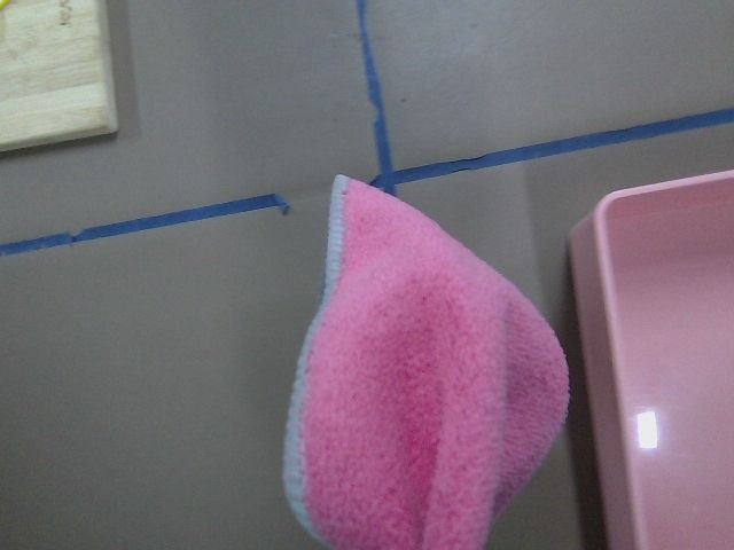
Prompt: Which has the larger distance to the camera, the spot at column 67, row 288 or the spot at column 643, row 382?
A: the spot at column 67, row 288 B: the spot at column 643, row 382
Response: A

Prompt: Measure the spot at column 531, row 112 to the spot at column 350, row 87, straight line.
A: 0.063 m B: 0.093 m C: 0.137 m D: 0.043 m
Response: C

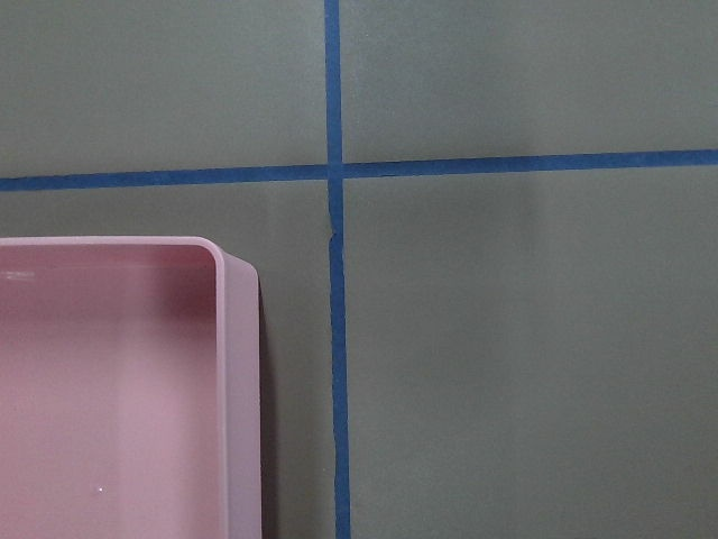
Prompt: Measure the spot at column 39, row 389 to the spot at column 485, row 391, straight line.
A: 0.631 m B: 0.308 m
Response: B

